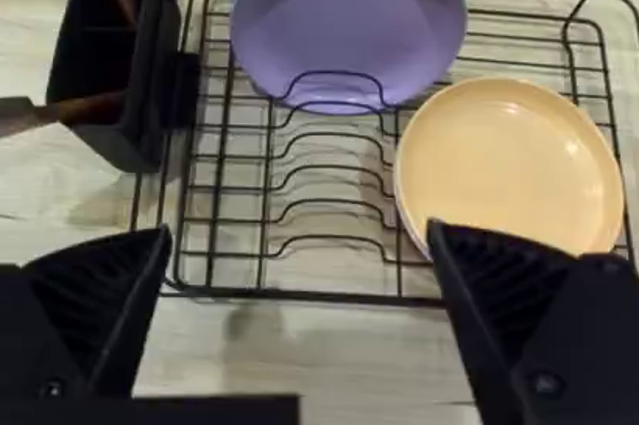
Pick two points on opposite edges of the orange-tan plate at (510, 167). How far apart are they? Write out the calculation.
Actual size ≈ 17.9 cm
Edges: (393, 171), (617, 162)
Size in pixels = √((617 − 393)² + (171 − 162)²) = 224 px
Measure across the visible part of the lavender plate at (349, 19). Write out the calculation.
Actual size ≈ 17.3 cm
Edges: (231, 21), (465, 21)
Size in pixels = 465 − 231 = 234 px
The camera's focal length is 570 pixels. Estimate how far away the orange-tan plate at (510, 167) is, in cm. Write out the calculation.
Depth = focal length × actual size / size in pixels = 570 × 17.9 / 224 = 45.5 cm
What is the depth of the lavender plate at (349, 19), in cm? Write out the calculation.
Depth = focal length × actual size / size in pixels = 570 × 17.3 / 234 = 42.1 cm
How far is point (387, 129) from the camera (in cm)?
50.3
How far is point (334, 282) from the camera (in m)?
0.458
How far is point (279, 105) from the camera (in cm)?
50.4
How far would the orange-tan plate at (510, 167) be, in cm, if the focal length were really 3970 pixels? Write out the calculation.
Depth = focal length × actual size / size in pixels = 3970 × 17.9 / 224 = 317.2 cm
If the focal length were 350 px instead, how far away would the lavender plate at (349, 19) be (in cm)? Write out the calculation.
Depth = focal length × actual size / size in pixels = 350 × 17.3 / 234 = 25.9 cm
